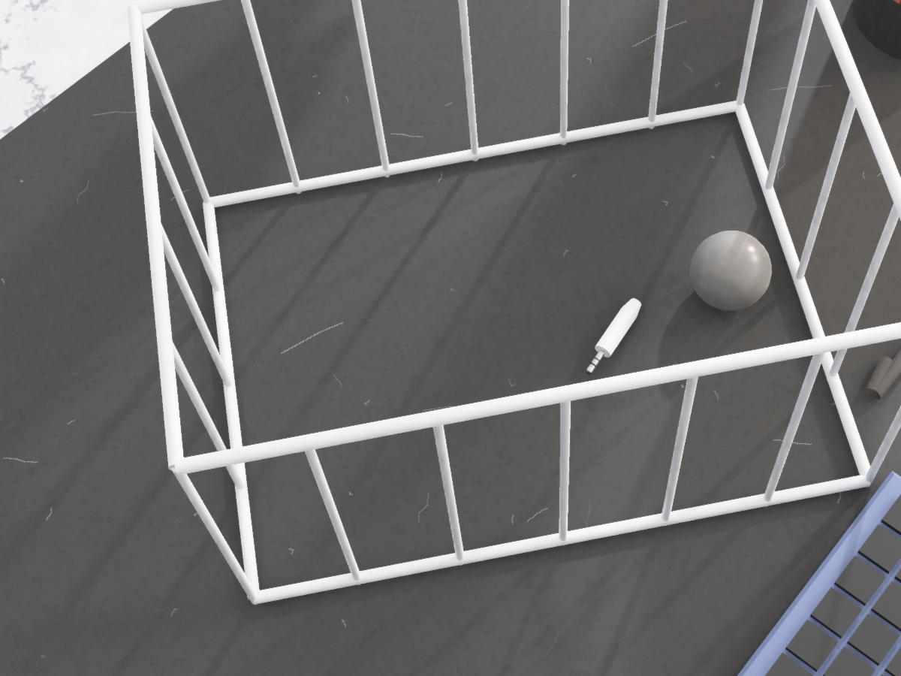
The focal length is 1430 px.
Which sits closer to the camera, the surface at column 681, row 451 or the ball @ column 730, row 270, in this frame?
the surface at column 681, row 451
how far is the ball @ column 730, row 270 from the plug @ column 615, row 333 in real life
approx. 6.5 cm
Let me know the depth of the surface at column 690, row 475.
approx. 68.1 cm
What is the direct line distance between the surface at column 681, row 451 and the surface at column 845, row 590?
approx. 11.0 cm
